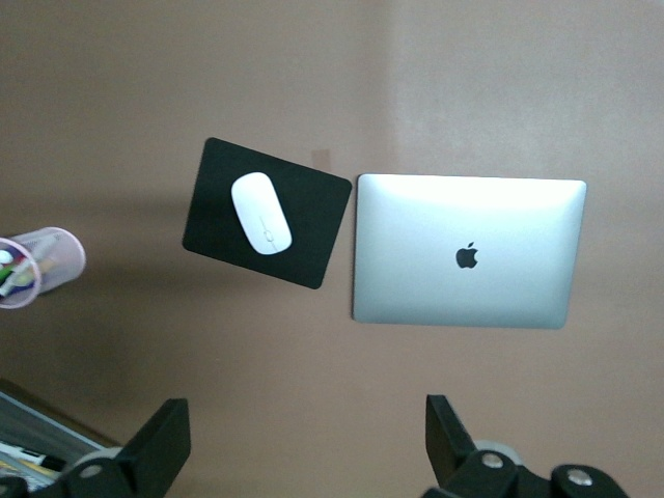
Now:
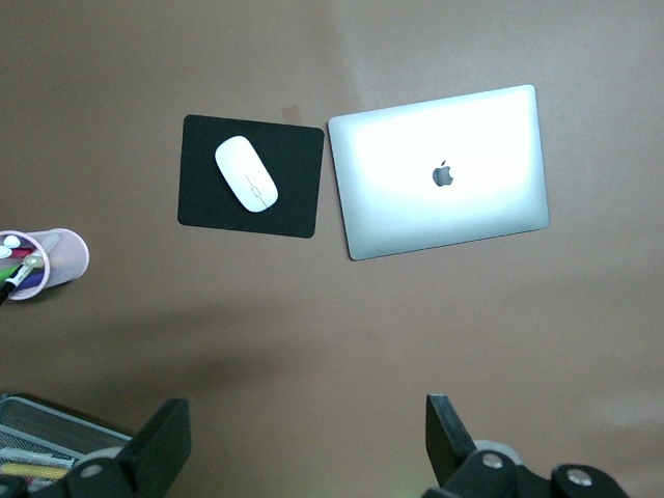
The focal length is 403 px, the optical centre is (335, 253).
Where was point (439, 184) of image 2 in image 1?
[461, 265]
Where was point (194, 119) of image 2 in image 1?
[216, 144]
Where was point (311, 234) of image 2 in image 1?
[318, 287]
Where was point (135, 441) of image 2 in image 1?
on the gripper
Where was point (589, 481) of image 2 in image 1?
on the gripper
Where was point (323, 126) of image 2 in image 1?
[352, 179]
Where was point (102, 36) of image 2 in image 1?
[130, 33]
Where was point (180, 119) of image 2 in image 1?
[200, 140]
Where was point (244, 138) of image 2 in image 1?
[265, 176]
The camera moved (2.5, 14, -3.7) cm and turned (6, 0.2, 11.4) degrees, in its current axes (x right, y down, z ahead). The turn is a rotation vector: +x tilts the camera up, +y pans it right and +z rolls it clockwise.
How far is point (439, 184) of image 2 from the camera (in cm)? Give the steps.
Match in image 1: (461, 265)
Lens distortion: small
Without the rotation = (461, 265) rotated by (-6, -0.2, -11.4) degrees = (464, 282)
Disparity in y = 282 - 184 = 98 px
Pixels from centre = 282 - 253 = 29 px
Depth = (focal length * move down - pixels from centre * move ahead) / disparity = (403 * 14 - 29 * (-3.7)) / 98 = (5642 - (-107.3)) / 98 = 5749.3 / 98 = 58.7 cm
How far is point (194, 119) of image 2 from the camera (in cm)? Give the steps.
Match in image 1: (216, 144)
Lens distortion: small
Without the rotation = (216, 144) rotated by (-6, -0.2, -11.4) degrees = (202, 213)
Disparity in y = 213 - 119 = 94 px
Pixels from centre = 213 - 253 = -40 px
Depth = (focal length * move down - pixels from centre * move ahead) / disparity = (403 * 14 - (-40) * (-3.7)) / 94 = (5642 - 148) / 94 = 5494 / 94 = 58.4 cm
